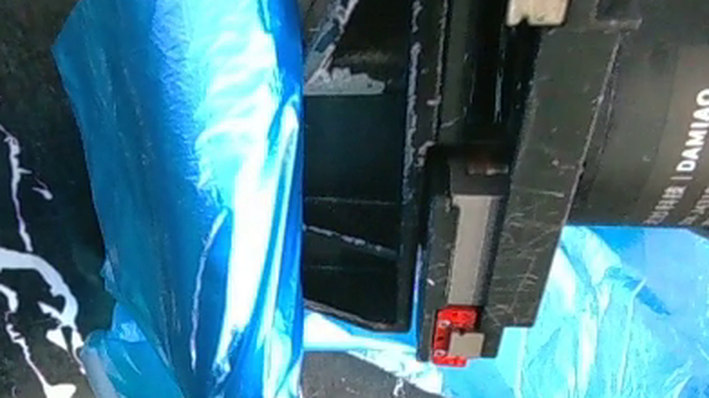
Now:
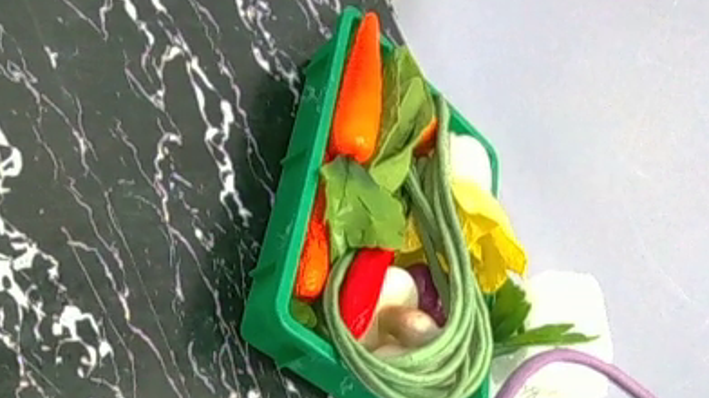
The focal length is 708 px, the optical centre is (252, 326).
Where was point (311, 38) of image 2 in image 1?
out of view
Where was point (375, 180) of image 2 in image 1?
out of view
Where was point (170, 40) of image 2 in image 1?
out of view
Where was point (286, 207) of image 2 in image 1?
out of view
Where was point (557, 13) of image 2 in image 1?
out of view
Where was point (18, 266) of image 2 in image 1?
out of view
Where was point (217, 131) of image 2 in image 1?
out of view
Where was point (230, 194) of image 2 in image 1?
out of view
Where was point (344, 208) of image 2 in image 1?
out of view
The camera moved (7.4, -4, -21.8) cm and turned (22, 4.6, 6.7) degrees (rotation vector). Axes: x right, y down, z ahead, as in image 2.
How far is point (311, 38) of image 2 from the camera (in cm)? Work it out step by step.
In image 1: out of view, so can't triangulate
Estimated depth ≈ 72.6 cm
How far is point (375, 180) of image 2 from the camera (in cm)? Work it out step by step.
In image 1: out of view, so can't triangulate
Estimated depth ≈ 59.5 cm
